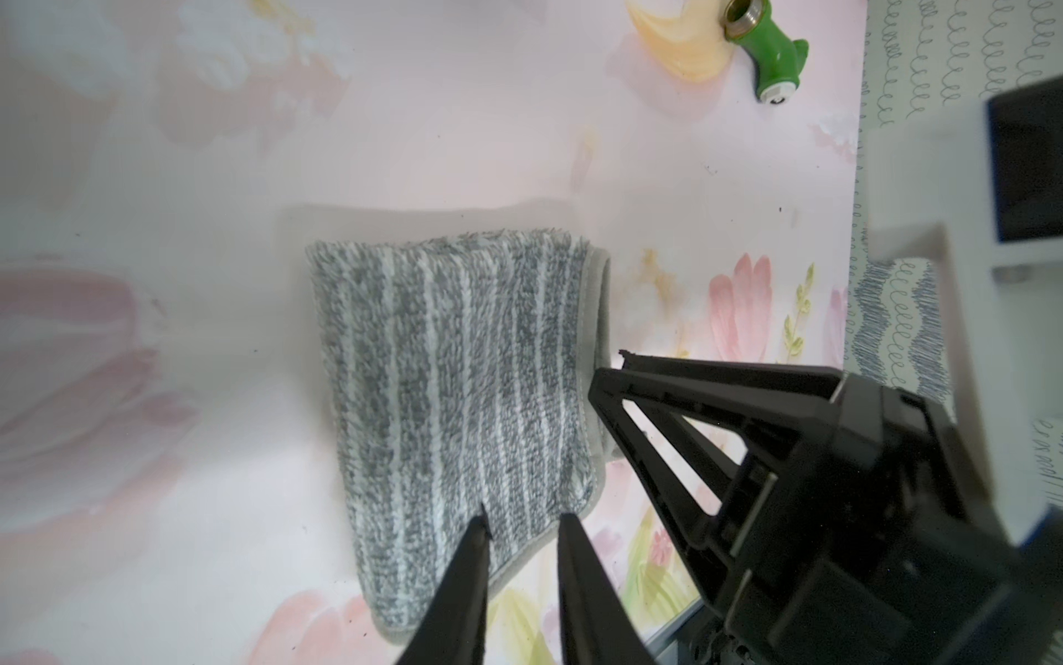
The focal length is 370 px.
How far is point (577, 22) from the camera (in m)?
0.182
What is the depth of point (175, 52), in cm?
10.7
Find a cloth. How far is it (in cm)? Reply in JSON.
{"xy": [467, 324], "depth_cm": 13.8}
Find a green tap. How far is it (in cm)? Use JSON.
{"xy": [780, 56], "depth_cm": 26.5}
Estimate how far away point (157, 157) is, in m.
0.107
